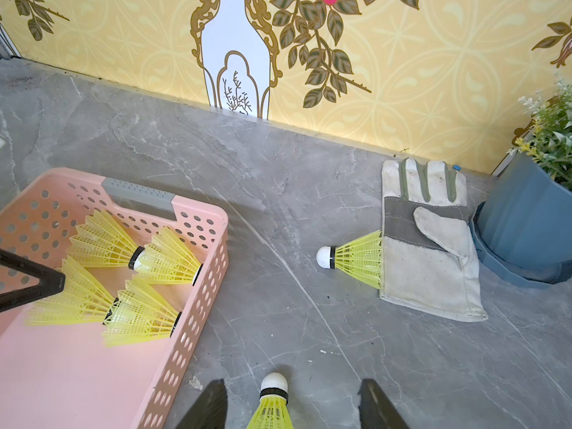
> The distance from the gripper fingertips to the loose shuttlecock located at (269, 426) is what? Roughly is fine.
Approximately 16 centimetres
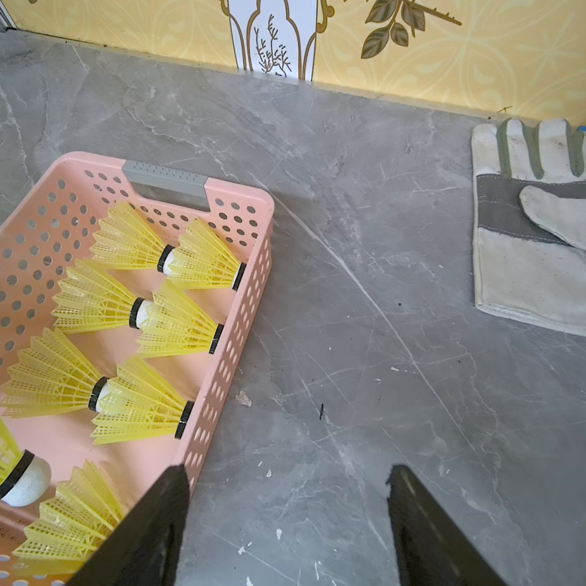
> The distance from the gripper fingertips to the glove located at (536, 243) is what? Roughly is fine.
Approximately 37 centimetres
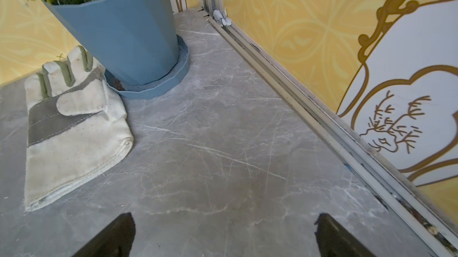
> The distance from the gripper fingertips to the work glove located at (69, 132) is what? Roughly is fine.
Approximately 27 centimetres
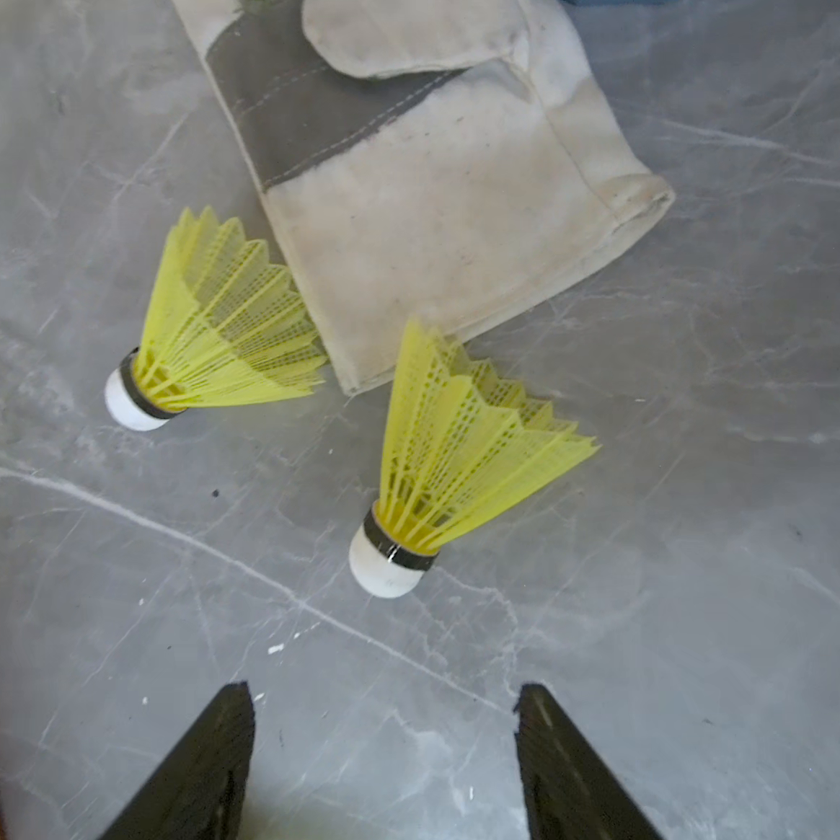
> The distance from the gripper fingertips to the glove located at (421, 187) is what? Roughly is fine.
Approximately 17 centimetres
